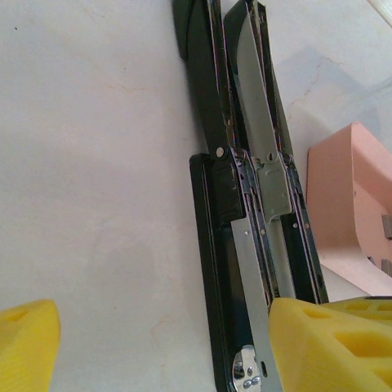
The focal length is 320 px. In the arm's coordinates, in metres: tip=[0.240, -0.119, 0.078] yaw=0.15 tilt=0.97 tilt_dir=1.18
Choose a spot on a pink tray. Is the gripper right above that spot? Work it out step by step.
Pink tray: pixel (342, 205)
Spot straight below the gripper: (75, 313)
Error right in the picture ~ 0.191 m
Error up in the picture ~ 0.075 m
Picture right, in the arm's axes = (cos(yaw), sin(yaw)) = (cos(0.15), sin(0.15)) = (0.989, 0.149)
Picture up, in the arm's axes = (-sin(yaw), cos(yaw)) = (-0.149, 0.989)
Move = error right * picture right + error up * picture up = 0.191 * (0.989, 0.149) + 0.075 * (-0.149, 0.989) = (0.178, 0.103) m
New position = tip + move = (0.240, -0.119) + (0.178, 0.103) = (0.418, -0.016) m
Distance to move = sqrt(0.178**2 + 0.103**2) = 0.206 m
Lined up (within 0.02 m)? 0.206 >= 0.02, so no
